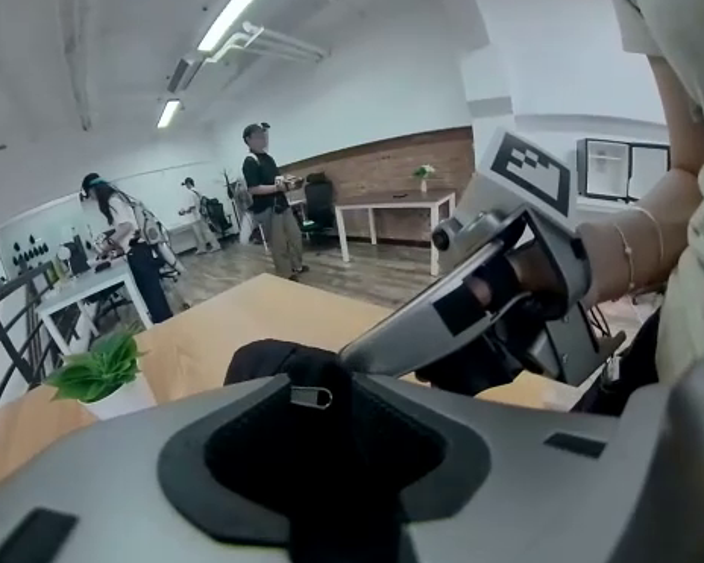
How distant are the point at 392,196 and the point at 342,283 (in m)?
1.09

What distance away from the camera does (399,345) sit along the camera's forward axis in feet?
0.37

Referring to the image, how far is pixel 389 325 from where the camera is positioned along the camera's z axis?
0.11 metres

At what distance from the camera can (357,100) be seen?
7.991 feet

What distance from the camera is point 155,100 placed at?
8.567 ft

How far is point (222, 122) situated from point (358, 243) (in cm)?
406.5

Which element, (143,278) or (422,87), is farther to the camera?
(422,87)

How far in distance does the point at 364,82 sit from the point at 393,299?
2611 mm

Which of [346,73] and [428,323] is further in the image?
[346,73]

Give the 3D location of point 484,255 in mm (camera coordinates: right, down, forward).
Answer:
(68, -12, 110)

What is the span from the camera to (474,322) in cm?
10.7

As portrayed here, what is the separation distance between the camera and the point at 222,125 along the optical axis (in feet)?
12.56

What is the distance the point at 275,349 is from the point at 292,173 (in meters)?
4.05

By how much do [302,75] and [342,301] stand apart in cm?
368.0

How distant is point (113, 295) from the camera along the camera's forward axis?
2109 mm

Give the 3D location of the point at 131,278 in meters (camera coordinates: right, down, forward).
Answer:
(-1.669, 0.004, 1.283)

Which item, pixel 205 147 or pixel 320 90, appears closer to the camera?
pixel 320 90

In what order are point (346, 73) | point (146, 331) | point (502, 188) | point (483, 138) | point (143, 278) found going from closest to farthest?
1. point (502, 188)
2. point (146, 331)
3. point (143, 278)
4. point (483, 138)
5. point (346, 73)

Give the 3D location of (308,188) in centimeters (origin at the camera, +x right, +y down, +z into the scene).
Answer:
(-63.5, -140.3, 324.6)

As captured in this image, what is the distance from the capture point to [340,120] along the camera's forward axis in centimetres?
268.7

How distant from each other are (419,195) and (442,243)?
2379 mm

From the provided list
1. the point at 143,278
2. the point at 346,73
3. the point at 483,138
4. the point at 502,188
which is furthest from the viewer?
the point at 346,73

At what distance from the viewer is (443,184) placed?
248.3cm
